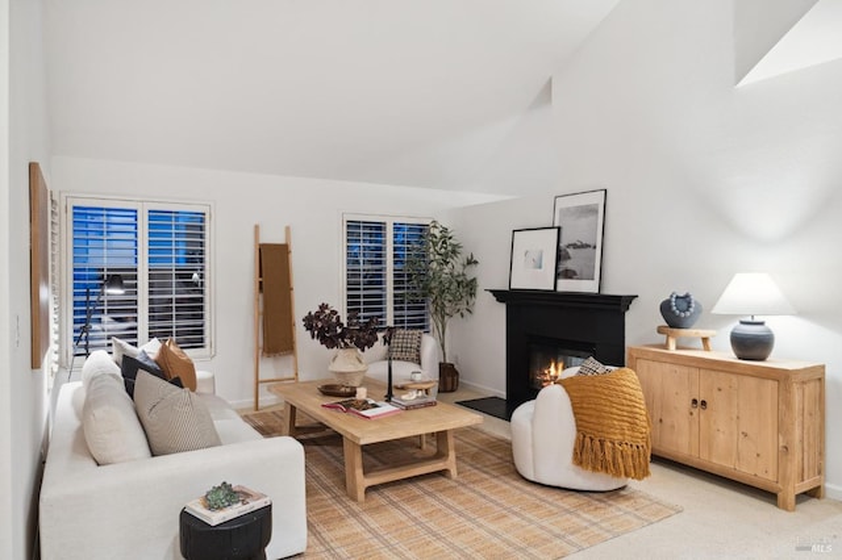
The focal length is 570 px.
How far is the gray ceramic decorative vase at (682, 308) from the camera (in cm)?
404.7
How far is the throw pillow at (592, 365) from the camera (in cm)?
375.6
